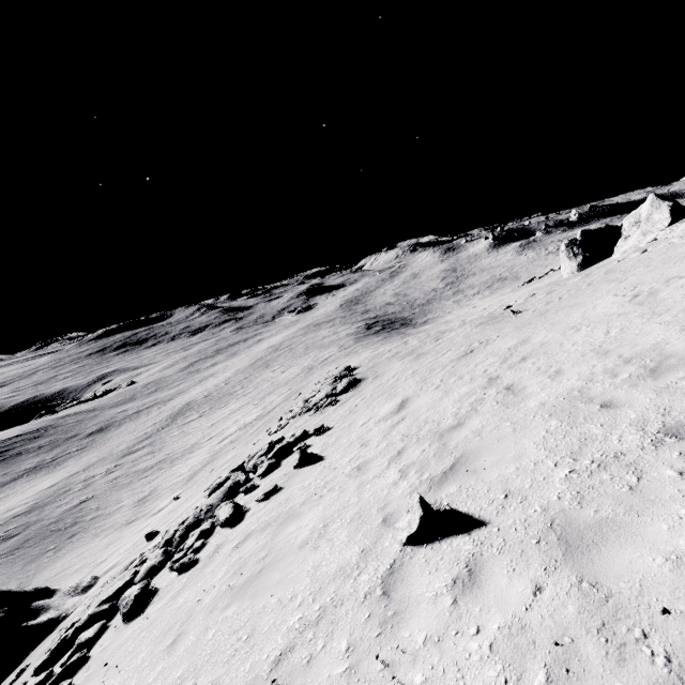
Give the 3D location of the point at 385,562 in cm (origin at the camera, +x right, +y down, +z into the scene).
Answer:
(62, 315, 490)

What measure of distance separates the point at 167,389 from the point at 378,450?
72.0m

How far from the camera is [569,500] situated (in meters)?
4.21

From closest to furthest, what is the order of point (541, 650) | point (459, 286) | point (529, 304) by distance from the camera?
point (541, 650) → point (529, 304) → point (459, 286)

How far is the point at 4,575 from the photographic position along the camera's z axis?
61.1ft

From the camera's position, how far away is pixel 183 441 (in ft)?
103

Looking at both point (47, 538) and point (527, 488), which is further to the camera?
point (47, 538)

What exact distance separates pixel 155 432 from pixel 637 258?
143 ft

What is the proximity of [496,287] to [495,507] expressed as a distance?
212ft

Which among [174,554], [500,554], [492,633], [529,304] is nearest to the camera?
[492,633]

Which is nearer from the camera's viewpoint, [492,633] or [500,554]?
[492,633]

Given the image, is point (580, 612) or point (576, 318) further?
point (576, 318)

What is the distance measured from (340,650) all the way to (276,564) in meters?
2.81

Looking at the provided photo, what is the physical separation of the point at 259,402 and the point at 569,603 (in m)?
32.1

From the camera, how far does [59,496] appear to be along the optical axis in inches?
1072

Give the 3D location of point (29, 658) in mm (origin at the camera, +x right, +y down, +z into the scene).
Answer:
(-9705, 9804, 10617)

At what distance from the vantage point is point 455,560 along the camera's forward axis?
428 cm

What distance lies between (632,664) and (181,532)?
12.0 metres

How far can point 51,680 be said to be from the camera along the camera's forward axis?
727cm

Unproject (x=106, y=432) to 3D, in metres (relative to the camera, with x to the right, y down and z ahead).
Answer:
(-33.48, 12.83, 48.59)

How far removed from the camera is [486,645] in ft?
10.4

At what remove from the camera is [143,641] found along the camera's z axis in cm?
669

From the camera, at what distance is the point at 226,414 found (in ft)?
114
